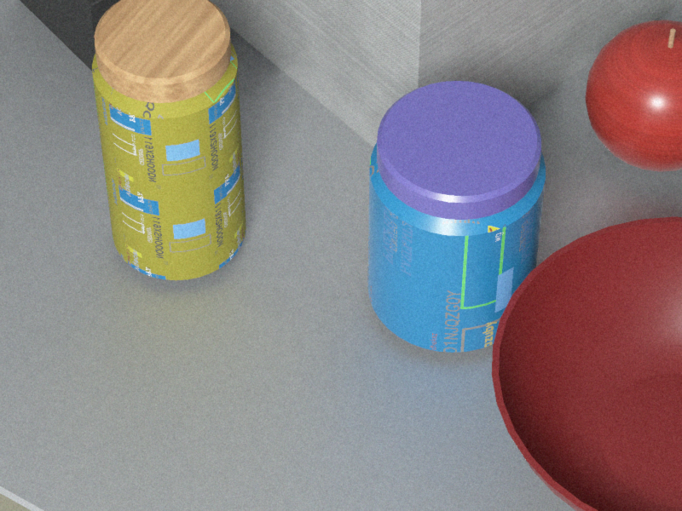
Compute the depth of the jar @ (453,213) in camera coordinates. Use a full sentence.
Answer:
Relative to the camera, the jar @ (453,213) sits at a depth of 94 centimetres.
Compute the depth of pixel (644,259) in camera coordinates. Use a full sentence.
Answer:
Relative to the camera, pixel (644,259) sits at a depth of 101 centimetres.
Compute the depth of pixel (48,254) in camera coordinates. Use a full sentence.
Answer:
Relative to the camera, pixel (48,254) sits at a depth of 106 centimetres.
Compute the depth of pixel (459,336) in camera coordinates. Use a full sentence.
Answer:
Relative to the camera, pixel (459,336) sits at a depth of 100 centimetres.
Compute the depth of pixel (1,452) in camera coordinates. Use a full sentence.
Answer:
Relative to the camera, pixel (1,452) sits at a depth of 99 centimetres.
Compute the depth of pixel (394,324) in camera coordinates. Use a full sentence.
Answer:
Relative to the camera, pixel (394,324) sits at a depth of 101 centimetres.
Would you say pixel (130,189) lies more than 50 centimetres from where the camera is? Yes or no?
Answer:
yes
